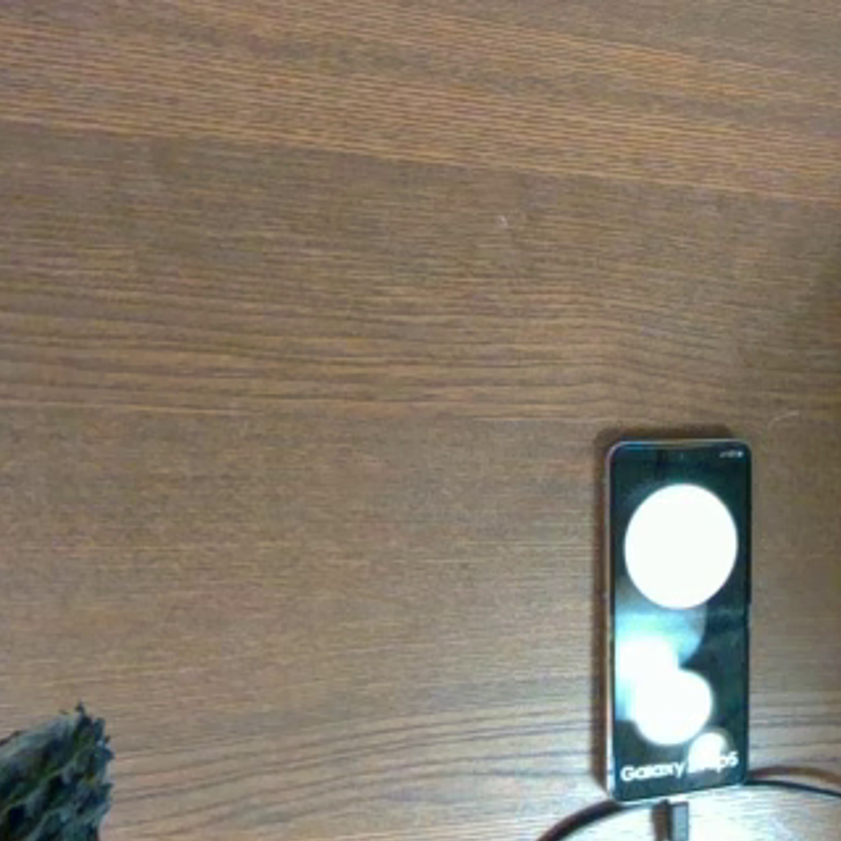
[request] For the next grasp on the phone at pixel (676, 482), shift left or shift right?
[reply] Relative to the end effector, the phone at pixel (676, 482) falls on the right.
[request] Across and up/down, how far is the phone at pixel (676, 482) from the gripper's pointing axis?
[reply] The alignment correction needed for the phone at pixel (676, 482) in the gripper's own frame is 0.071 meters to the right and 0.099 meters down.
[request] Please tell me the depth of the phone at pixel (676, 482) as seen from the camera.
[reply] Relative to the camera, the phone at pixel (676, 482) sits at a depth of 0.382 meters.
